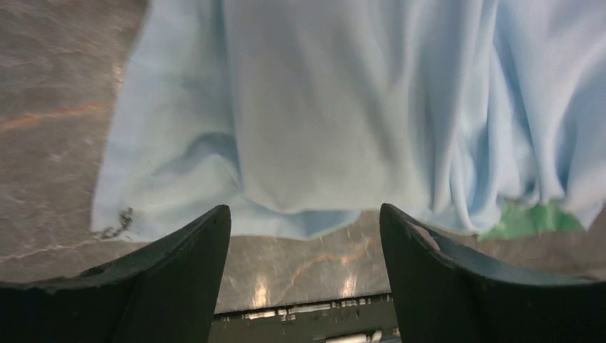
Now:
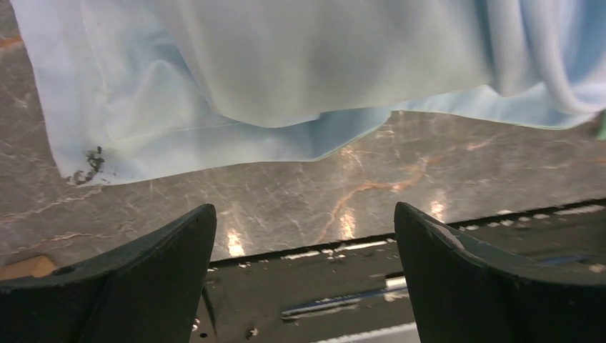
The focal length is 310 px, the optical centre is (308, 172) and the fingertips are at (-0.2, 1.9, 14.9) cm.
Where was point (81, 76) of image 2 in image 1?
[143, 151]
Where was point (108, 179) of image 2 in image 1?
[132, 237]
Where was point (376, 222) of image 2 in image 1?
[325, 289]
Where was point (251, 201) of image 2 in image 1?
[230, 262]
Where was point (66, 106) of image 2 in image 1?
[120, 172]
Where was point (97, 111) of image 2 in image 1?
[142, 179]
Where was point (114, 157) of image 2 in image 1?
[141, 218]
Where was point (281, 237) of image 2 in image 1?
[246, 297]
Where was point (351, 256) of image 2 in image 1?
[301, 319]
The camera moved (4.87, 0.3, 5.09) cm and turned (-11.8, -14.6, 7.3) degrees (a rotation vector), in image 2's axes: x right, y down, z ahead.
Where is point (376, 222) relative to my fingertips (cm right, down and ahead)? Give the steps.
Match in image 1: (325, 289)
Lens distortion: small
With the camera's turn undone = (325, 289) rotated by (11.8, 14.6, -7.3) degrees = (415, 216)
Disparity in x = 415 - 376 = 39 px
Pixels from centre = 415 - 308 = 107 px
Depth = (focal length * move right - pixels from centre * move ahead) / disparity = (310 * 4.87 - 107 * 5.09) / 39 = (1509.7 - 544.63) / 39 = 965.07 / 39 = 24.7 cm
Right of the camera = (x - centre x) * depth / focal length = (376 - 308) * 24.7 / 310 = 5.4 cm
Down from the camera = (y - centre y) * depth / focal length = (222 - 172) * 24.7 / 310 = 4.0 cm
From the fingertips = (right, down, depth) - fingertips = (5.4, 4.0, 24.7) - (-0.2, 1.9, 14.9) = (5.6, 2.1, 9.8) cm
Would the fingertips close on that exact spot? no
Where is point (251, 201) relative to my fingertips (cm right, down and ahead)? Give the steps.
Match in image 1: (230, 262)
Lens distortion: small
With the camera's turn undone = (230, 262) rotated by (11.8, 14.6, -7.3) degrees = (319, 198)
Disparity in x = 319 - 251 = 68 px
Pixels from centre = 319 - 308 = 11 px
Depth = (focal length * move right - pixels from centre * move ahead) / disparity = (310 * 4.87 - 11 * 5.09) / 68 = (1509.7 - 55.99) / 68 = 1453.71 / 68 = 21.4 cm
Right of the camera = (x - centre x) * depth / focal length = (251 - 308) * 21.4 / 310 = -3.9 cm
Down from the camera = (y - centre y) * depth / focal length = (201 - 172) * 21.4 / 310 = 2.0 cm
From the fingertips = (right, down, depth) - fingertips = (-3.9, 2.0, 21.4) - (-0.2, 1.9, 14.9) = (-3.7, 0.1, 6.5) cm
Would the fingertips close on that exact spot? no
